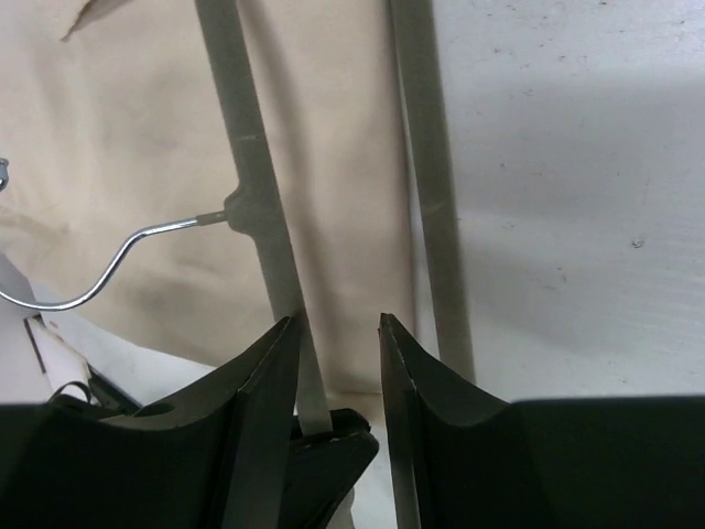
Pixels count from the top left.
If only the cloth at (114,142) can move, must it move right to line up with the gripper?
yep
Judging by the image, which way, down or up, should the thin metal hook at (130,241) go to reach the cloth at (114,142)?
up
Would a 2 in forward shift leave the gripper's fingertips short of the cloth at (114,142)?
yep
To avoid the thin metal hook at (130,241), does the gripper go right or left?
right
